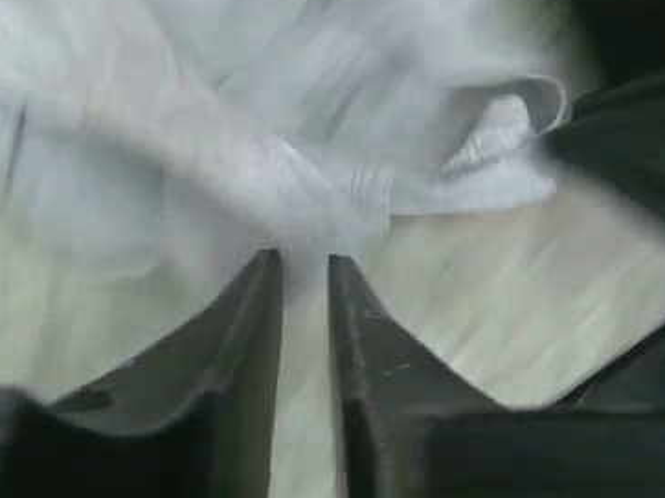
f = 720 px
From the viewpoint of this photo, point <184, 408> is 0.072 m away.
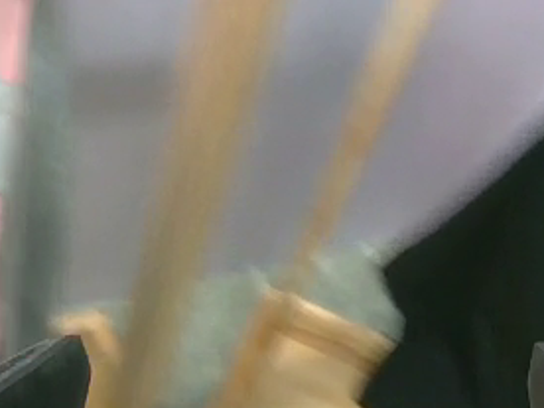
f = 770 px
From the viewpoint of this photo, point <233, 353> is 0.809 m away.
